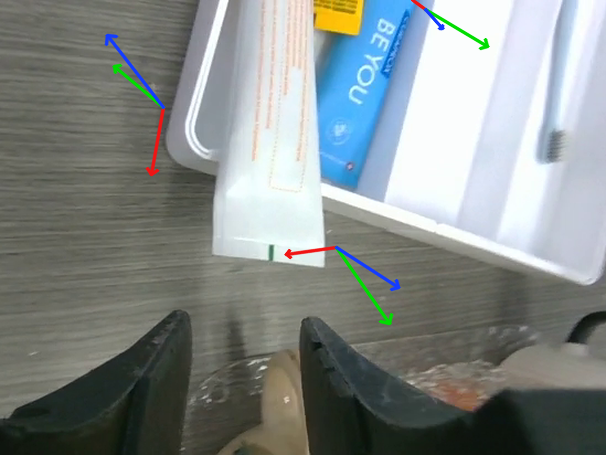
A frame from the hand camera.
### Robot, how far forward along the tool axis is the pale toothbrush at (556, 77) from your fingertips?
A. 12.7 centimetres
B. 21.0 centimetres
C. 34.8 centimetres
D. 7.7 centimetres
B. 21.0 centimetres

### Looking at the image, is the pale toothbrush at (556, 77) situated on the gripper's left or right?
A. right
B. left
A. right

